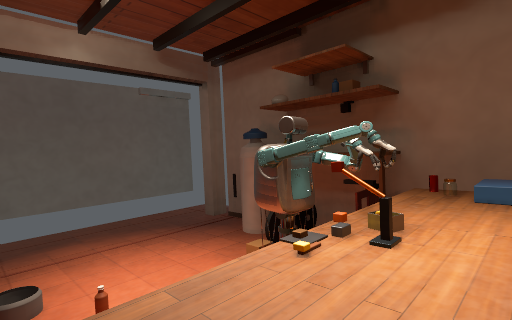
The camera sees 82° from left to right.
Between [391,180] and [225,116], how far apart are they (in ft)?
11.318

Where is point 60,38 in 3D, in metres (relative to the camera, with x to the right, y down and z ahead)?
(-2.800, -1.740, 4.218)

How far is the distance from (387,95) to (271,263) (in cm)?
333.9

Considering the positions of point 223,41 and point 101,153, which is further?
point 101,153

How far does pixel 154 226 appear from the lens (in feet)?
17.948

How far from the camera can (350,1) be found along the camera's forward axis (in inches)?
138.43

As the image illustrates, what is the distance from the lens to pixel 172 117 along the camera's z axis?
9868 mm

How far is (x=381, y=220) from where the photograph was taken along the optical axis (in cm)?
126.6

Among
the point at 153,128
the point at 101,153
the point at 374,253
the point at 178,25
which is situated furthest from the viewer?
the point at 153,128

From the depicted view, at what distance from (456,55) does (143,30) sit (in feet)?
13.716

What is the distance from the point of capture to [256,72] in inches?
210.59

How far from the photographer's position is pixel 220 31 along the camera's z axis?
463.5 centimetres

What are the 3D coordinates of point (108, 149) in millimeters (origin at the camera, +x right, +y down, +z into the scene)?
(-4211, -300, 8407)

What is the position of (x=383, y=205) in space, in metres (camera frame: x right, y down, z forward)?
(0.544, 0.194, 1.257)

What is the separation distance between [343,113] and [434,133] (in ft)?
3.911

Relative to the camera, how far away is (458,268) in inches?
39.02

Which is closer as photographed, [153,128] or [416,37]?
[416,37]

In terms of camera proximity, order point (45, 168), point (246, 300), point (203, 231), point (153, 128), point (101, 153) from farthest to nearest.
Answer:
point (153, 128), point (101, 153), point (45, 168), point (203, 231), point (246, 300)

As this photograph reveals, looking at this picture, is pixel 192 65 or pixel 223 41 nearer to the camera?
pixel 223 41

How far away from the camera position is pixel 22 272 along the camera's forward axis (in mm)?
3492

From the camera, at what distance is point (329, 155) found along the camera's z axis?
6.619 feet

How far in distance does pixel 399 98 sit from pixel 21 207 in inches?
326.60

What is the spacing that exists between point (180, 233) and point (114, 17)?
335.8 centimetres
